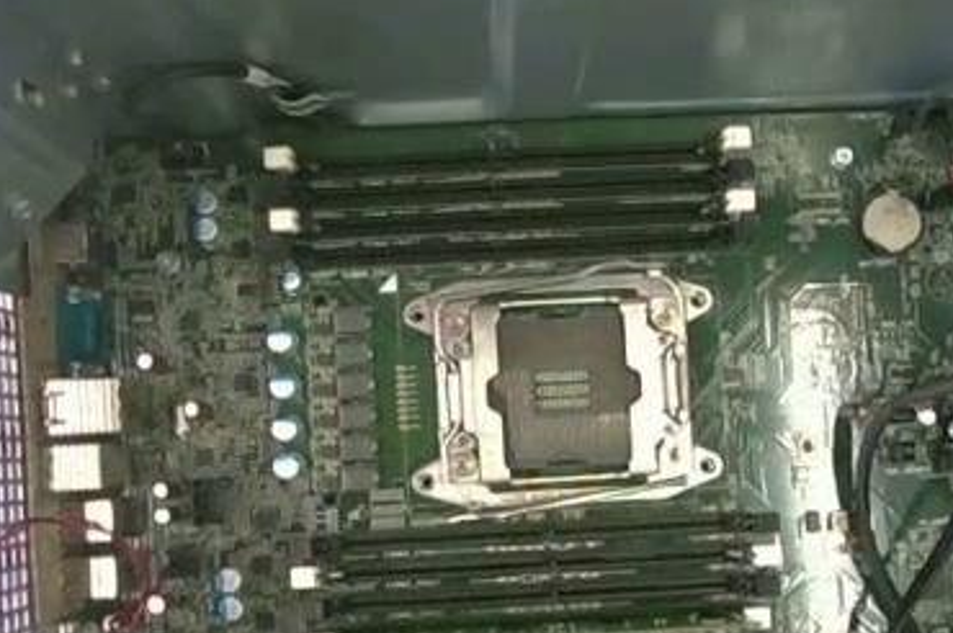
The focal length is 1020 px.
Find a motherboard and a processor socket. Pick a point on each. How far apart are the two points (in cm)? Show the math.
Motherboard: at (480, 400), depth: about 34.1 cm
Processor socket: at (560, 369), depth: about 34.4 cm
Gap in the image plane: about 2.9 cm
Depth gap = 34.4 - 34.1 = 0.3 cm
Total distance = sqrt(gap in the image plane^2 + depth gap^2) = sqrt(2.9^2 + 0.3^2) = 2.9 cm
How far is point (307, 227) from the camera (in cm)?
33.8
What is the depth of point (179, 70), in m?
0.286
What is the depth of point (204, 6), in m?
0.248
